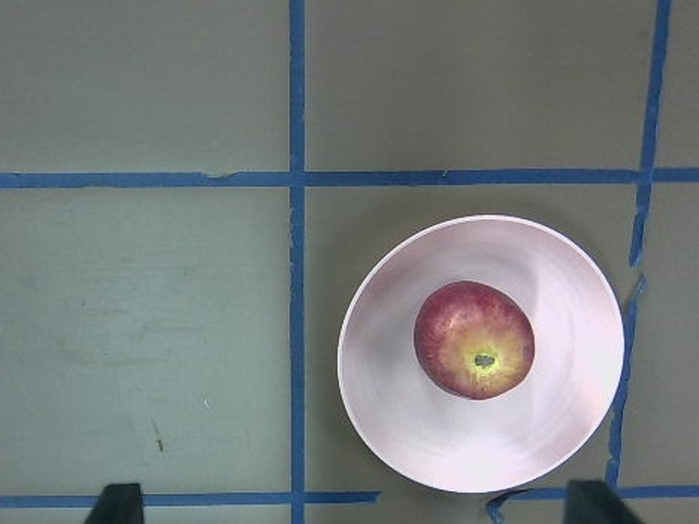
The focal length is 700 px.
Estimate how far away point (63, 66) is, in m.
0.454
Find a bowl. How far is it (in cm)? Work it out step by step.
Position in the image: (447, 442)
Edges: (338, 353), (623, 353)
Span in the image = 623 - 338 = 285 px
True span ≈ 19.6 cm
Depth = focal length × true span / span in the image = 700 × 19.6 / 285 = 48.1 cm
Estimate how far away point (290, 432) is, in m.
0.515
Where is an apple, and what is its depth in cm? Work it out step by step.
Position in the image: (474, 338)
Edges: (429, 296), (516, 384)
Span in the image = √((516 - 429)² + (384 - 296)²) = 124 px
True span ≈ 7.7 cm
Depth = focal length × true span / span in the image = 700 × 7.7 / 124 = 43.5 cm
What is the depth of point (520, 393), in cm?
50.8
